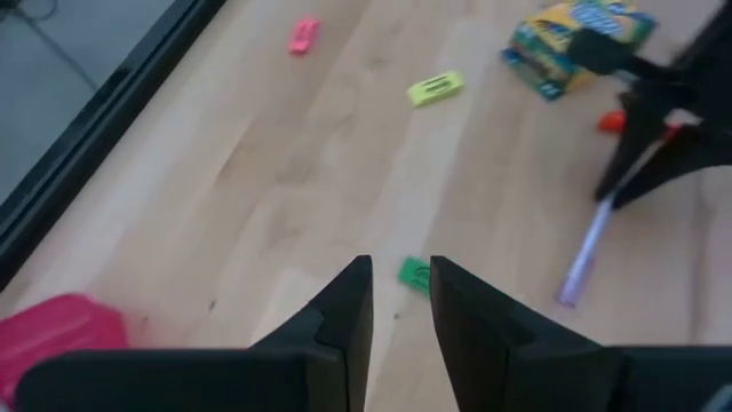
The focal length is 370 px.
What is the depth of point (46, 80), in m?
1.568
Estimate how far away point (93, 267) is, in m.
0.296
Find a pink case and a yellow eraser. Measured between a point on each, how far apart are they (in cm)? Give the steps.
Pink case: at (70, 324), depth: about 26.3 cm
Yellow eraser: at (443, 86), depth: about 34.1 cm
Offset in the image plane: about 34.4 cm
Depth offset = 34.1 - 26.3 = 7.8 cm
Straight-line distance = sqrt(offset in the image plane^2 + depth offset^2) = sqrt(34.4^2 + 7.8^2) = 35.3 cm
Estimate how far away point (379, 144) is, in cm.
32.5
